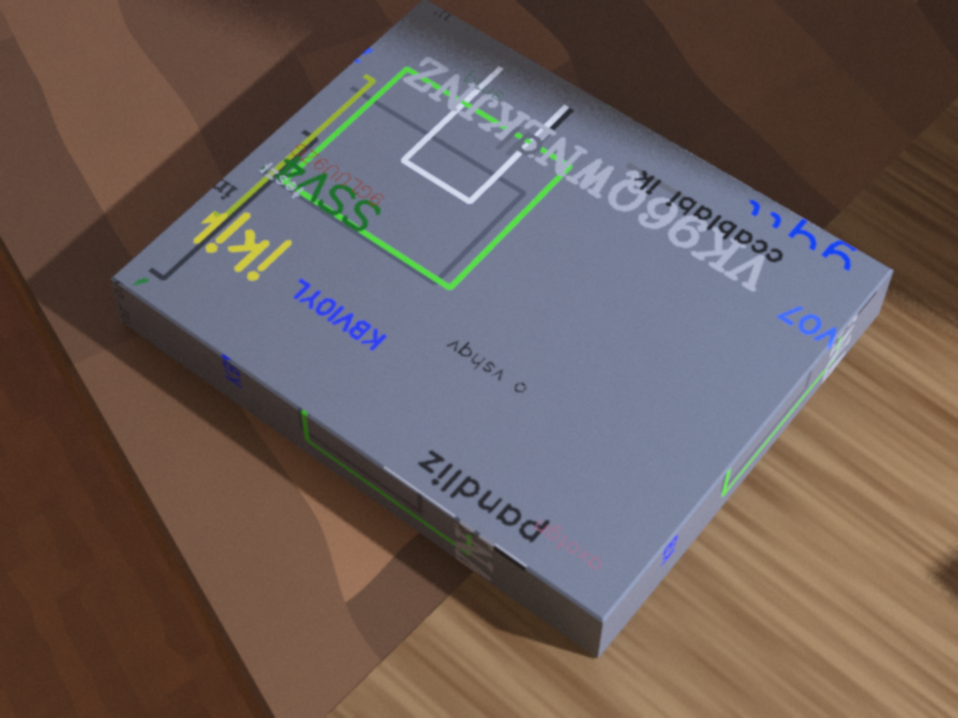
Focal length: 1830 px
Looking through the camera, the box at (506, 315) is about 543 mm away.
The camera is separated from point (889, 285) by 580 mm.
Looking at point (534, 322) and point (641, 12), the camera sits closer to point (534, 322).
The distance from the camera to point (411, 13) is 611 mm.
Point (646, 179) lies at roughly 572 mm from the camera.
